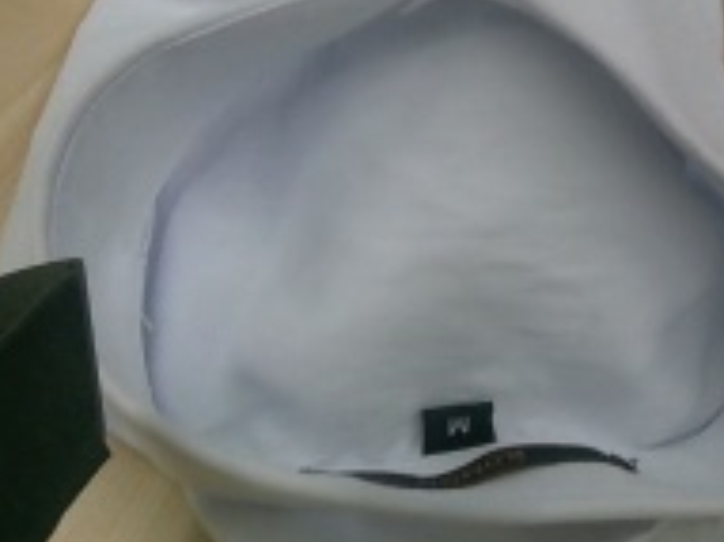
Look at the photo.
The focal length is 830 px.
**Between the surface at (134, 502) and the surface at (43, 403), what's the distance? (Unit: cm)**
8.6

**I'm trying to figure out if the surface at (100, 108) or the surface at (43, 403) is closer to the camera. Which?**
surface at (43, 403)

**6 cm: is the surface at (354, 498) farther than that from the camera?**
yep

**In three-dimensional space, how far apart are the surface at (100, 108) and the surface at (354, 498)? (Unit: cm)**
8.0

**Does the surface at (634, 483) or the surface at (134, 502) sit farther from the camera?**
surface at (134, 502)

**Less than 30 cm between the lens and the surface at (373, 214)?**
yep

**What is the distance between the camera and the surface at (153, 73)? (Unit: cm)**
14.8

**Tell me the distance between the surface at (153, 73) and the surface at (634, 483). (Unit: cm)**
10.9

